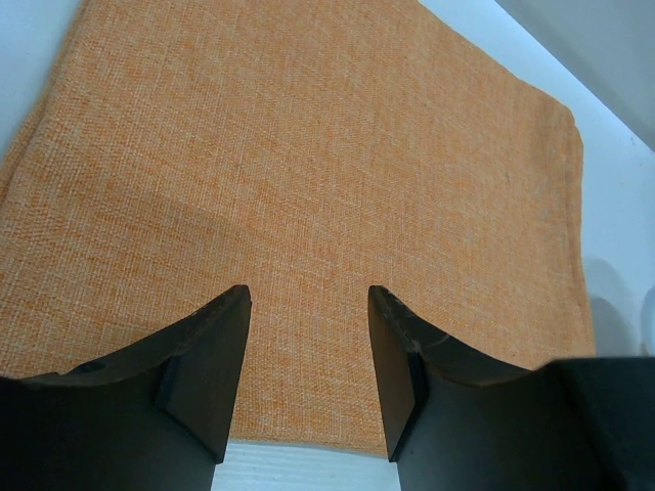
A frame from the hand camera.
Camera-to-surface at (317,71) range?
About 0.279 m
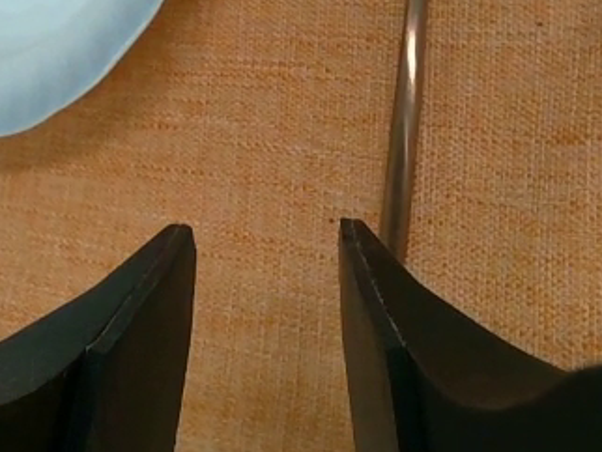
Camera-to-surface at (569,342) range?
About 0.187 m
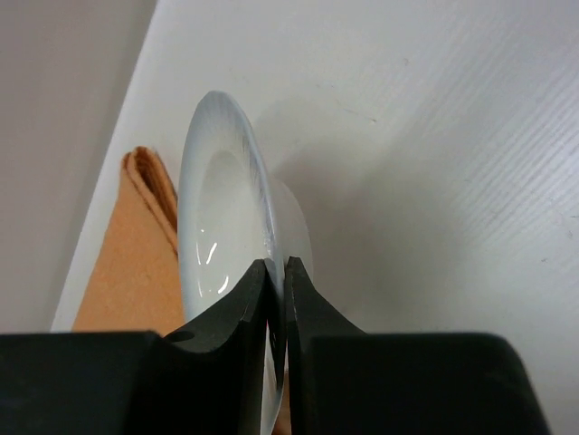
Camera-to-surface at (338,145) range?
About 0.233 m
